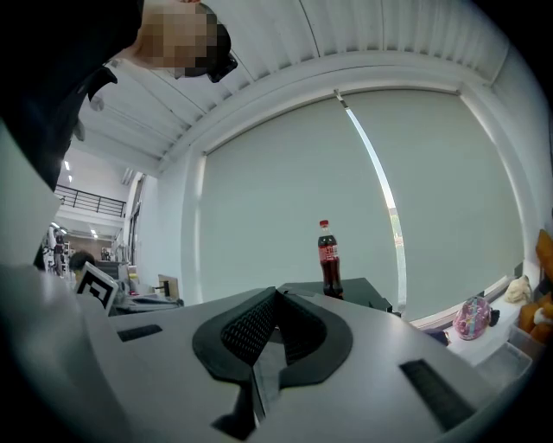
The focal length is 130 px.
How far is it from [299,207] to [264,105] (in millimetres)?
1106

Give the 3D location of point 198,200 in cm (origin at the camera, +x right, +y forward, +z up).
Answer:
(-92.8, 135.8, 26.0)

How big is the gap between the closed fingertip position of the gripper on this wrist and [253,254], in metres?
0.912

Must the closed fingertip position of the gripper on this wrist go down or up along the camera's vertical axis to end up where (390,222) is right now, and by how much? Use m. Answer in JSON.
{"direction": "up", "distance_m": 0.053}

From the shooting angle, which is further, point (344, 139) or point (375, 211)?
point (344, 139)

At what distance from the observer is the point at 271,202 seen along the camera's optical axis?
3.227 ft

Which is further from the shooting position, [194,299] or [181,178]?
[181,178]

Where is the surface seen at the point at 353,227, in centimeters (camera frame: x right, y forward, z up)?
(46.0, 73.6, -3.1)

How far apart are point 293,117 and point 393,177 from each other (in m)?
1.010

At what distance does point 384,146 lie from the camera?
2.301ft

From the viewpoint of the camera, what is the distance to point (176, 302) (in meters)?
0.917

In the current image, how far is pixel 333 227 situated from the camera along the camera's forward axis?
2.578ft

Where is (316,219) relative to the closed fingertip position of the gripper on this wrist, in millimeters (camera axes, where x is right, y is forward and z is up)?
(255, 727, 76)

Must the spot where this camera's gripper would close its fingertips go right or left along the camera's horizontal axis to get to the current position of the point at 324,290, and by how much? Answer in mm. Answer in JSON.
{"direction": "right", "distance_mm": 148}

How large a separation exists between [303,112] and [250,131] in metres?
0.595

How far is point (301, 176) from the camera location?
0.920m

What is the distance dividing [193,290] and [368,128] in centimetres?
211.2

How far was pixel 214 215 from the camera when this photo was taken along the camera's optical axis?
1223mm

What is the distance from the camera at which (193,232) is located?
1249mm

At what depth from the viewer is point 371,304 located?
0.236 meters

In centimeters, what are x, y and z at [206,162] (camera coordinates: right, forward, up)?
(-93.5, 146.9, 78.1)

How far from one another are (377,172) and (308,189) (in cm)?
48.9

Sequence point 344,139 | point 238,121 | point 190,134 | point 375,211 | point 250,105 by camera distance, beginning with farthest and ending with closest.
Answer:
point 190,134 → point 238,121 → point 250,105 → point 344,139 → point 375,211

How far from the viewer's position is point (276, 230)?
3.064 feet

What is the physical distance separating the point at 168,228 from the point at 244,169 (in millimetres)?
1131

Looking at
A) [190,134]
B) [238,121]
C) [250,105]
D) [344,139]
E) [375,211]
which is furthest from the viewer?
[190,134]

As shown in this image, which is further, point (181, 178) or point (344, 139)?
point (181, 178)
